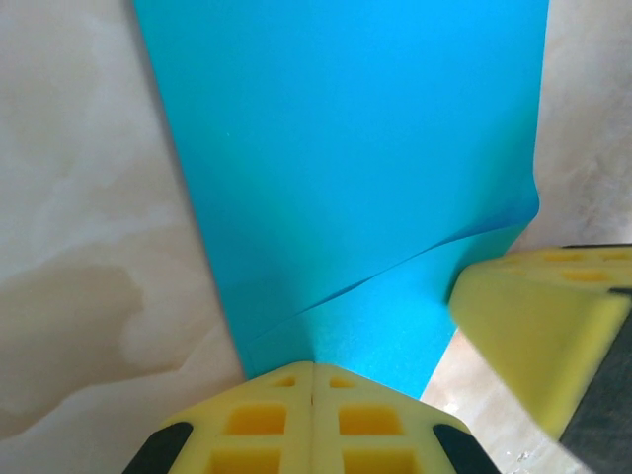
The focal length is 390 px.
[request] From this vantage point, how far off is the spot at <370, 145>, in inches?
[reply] It's about 3.2 inches away.
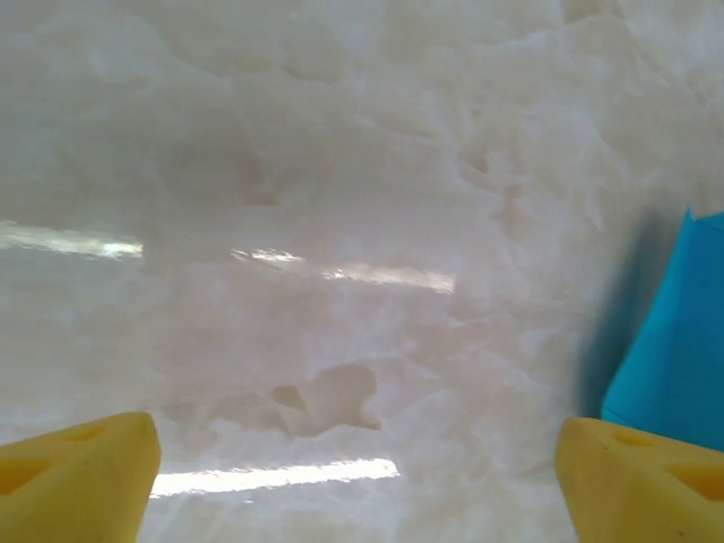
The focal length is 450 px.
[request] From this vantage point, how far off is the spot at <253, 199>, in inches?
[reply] It's about 5.9 inches away.
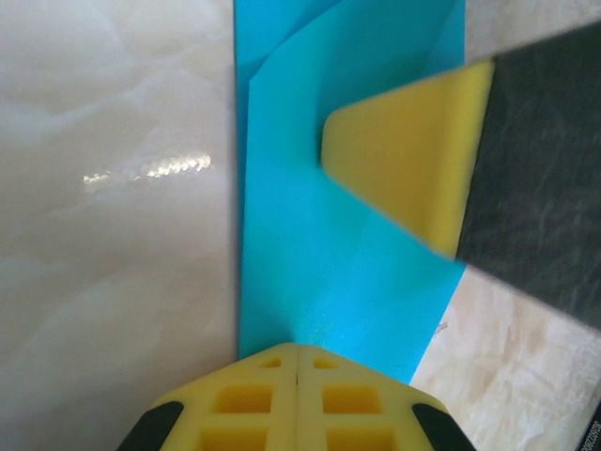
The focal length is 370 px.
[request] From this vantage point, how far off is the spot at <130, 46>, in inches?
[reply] It's about 2.6 inches away.
